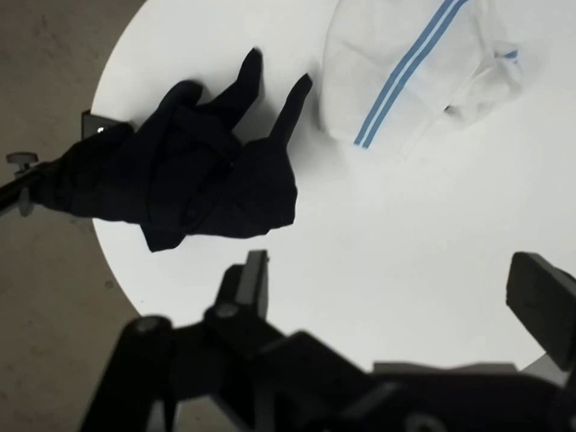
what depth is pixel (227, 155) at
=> around 50.9cm
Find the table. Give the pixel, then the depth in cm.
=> (399, 209), 72.7cm
